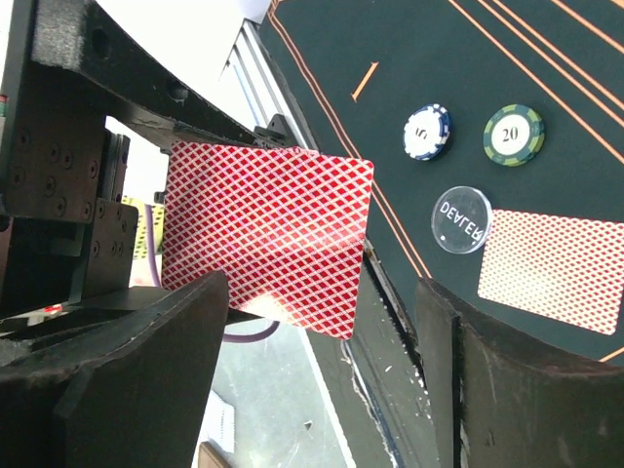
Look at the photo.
(1) How far in the gripper's pointing direction does the green chip at (513, 135) lie beyond the fingertips? Tell me briefly.
Solution: 14.5 centimeters ahead.
(2) What forward advance puts the fingertips level with the blue-white chip at (427, 133)? Tell me briefly.
Solution: About 18.7 centimeters, forward only.
